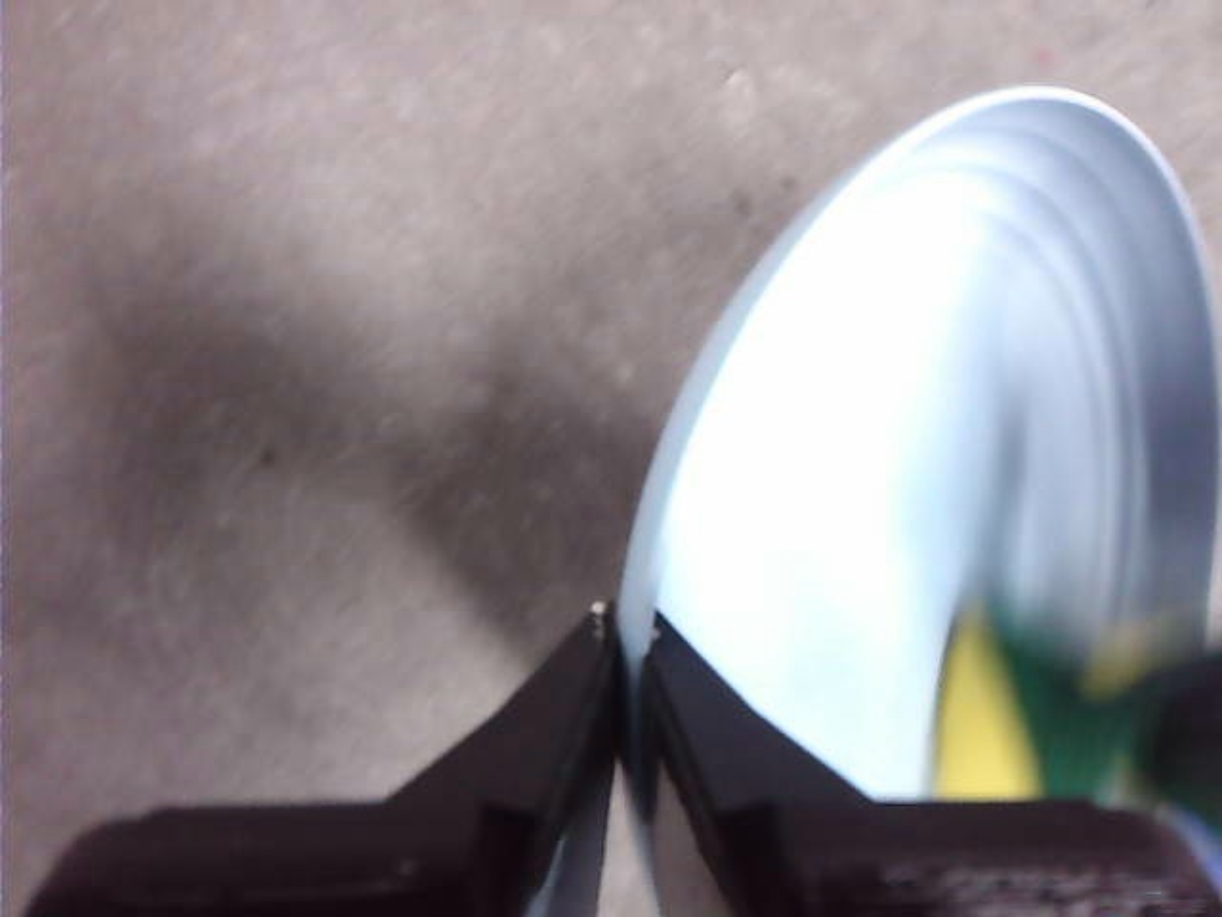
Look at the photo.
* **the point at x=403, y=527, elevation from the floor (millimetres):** 0
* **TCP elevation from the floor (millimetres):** 137
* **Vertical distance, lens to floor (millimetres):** 267
